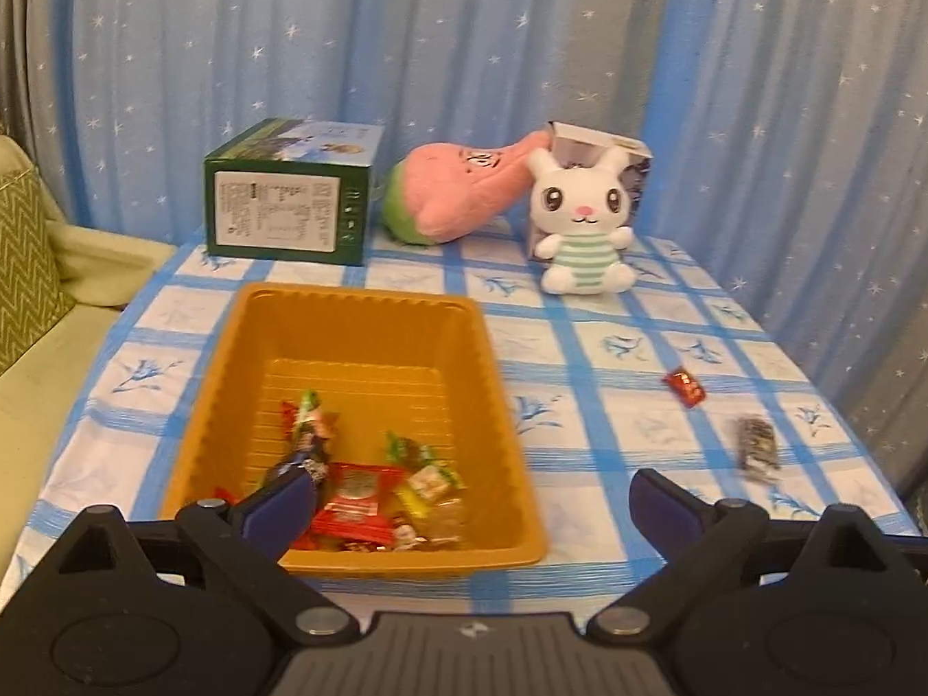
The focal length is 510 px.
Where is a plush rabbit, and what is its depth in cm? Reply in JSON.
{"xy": [580, 205], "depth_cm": 58.3}
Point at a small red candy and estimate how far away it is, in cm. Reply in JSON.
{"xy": [686, 388], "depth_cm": 50.0}
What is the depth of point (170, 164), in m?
0.972
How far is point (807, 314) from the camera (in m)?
0.929
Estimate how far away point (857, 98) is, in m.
0.637
